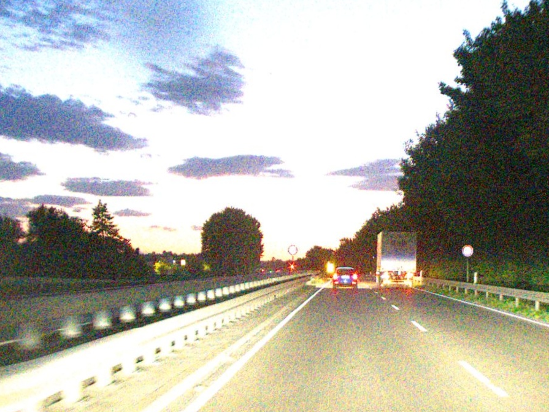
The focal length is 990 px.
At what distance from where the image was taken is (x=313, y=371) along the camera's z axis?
14724 millimetres

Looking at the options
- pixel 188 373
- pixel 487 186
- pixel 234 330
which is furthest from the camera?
pixel 487 186

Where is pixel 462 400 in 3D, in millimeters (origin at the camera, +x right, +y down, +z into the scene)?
(2214, 2179, 11481)

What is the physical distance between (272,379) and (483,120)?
33.6 m

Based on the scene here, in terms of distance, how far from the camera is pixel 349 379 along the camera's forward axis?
533 inches

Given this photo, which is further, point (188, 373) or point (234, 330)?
point (234, 330)

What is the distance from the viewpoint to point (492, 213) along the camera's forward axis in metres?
49.7

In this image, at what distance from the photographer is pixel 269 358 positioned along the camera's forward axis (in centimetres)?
1706

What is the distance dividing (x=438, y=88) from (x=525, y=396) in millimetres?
38198

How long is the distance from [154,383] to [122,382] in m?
0.40

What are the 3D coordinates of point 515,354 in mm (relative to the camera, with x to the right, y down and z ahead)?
(4407, 2585, 17762)

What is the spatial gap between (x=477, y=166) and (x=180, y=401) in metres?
34.9

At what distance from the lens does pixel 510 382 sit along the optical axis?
43.4 feet

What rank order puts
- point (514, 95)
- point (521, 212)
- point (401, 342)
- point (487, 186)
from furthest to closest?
1. point (487, 186)
2. point (521, 212)
3. point (514, 95)
4. point (401, 342)

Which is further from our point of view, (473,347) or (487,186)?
(487,186)

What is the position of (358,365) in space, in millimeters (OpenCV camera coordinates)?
(1340, 2433, 15726)

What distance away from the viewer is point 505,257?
5601 cm

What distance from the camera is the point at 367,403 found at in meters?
11.1

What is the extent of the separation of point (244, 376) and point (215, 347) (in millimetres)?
3640

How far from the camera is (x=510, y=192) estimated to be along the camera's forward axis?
42919 millimetres

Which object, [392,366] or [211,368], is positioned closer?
[211,368]

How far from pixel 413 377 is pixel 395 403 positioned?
2.74 metres

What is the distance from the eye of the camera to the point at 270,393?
12116 millimetres
